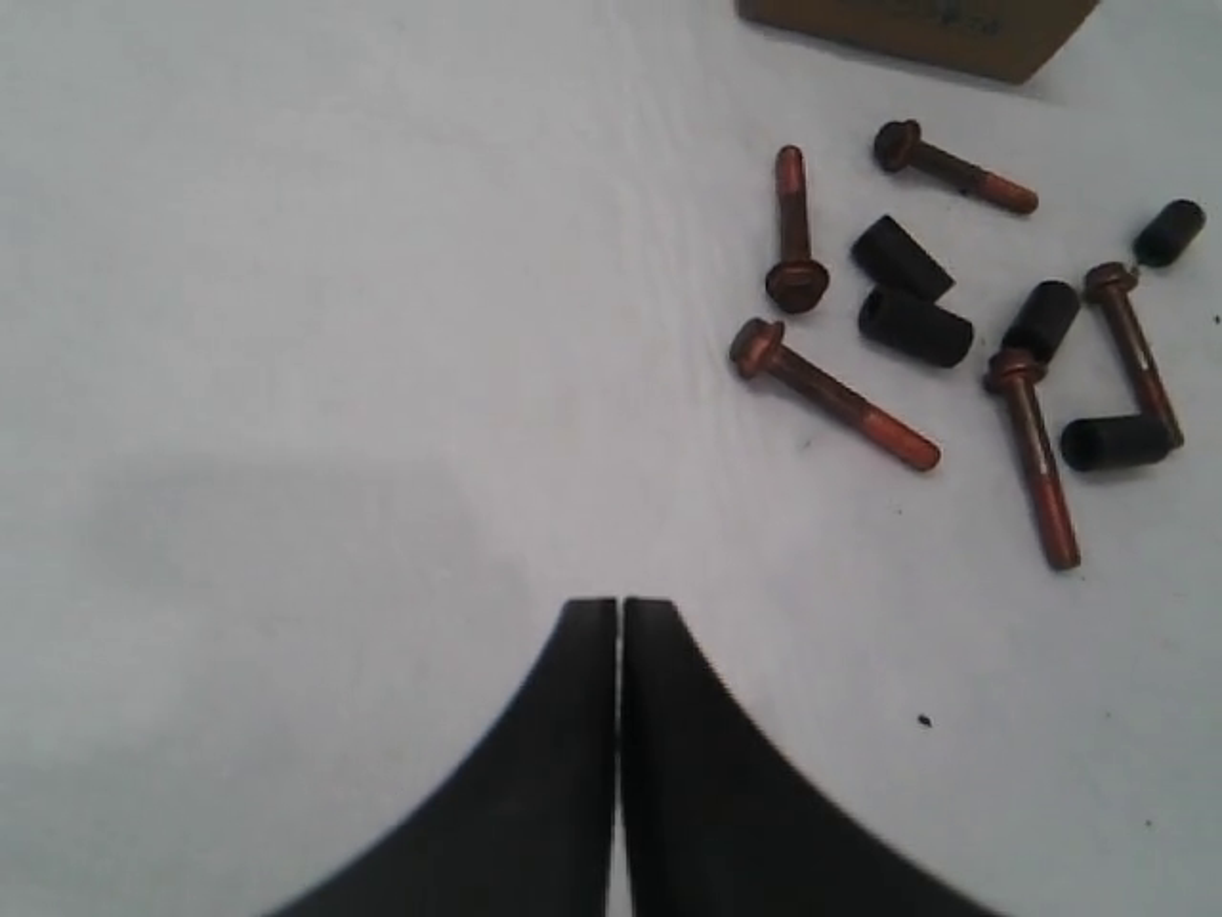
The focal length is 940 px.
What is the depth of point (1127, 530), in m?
0.398
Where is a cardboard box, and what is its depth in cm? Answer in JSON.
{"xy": [1003, 39], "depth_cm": 46.3}
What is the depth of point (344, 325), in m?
0.322
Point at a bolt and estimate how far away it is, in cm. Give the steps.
Location: (757, 352)
Edges: (739, 331), (908, 465)
Size in pixels = sqrt((908 - 739)**2 + (465 - 331)**2) = 216 px
True size ~ 8.7 cm
Depth = focal length * true size / size in pixels = 940 * 8.7 / 216 = 37.9 cm
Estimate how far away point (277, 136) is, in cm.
36.8
